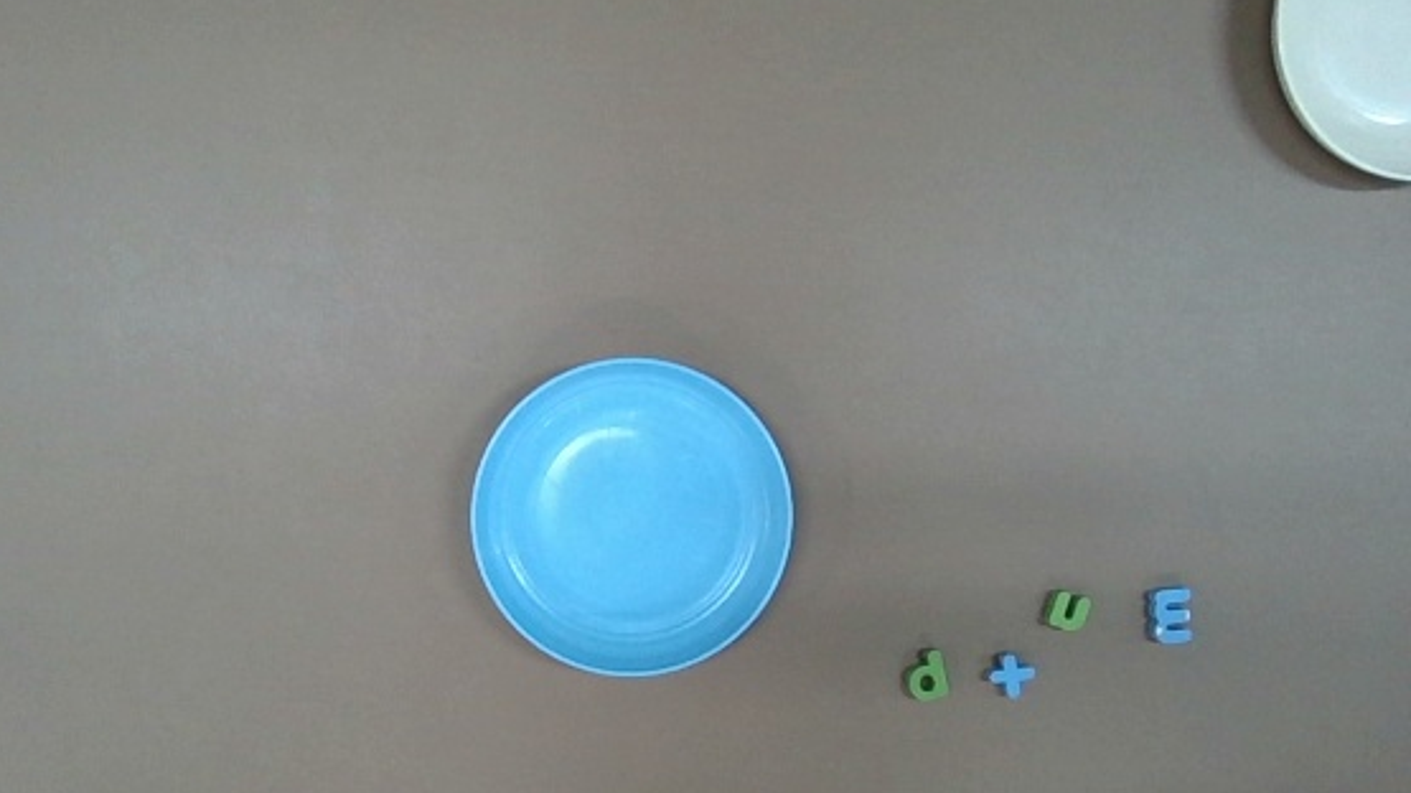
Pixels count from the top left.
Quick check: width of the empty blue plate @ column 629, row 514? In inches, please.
It's about 7.9 inches across.
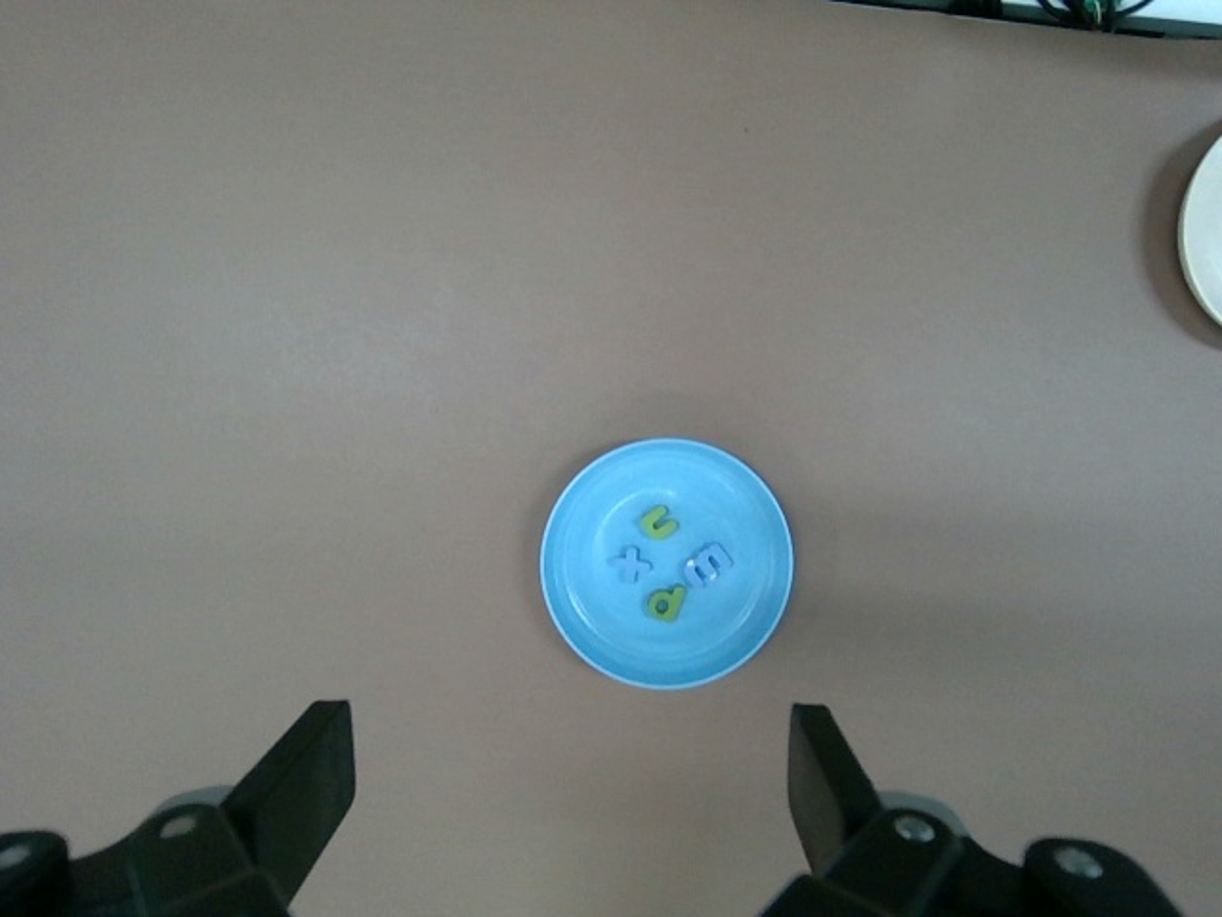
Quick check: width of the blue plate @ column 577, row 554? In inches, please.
It's about 7.9 inches across.
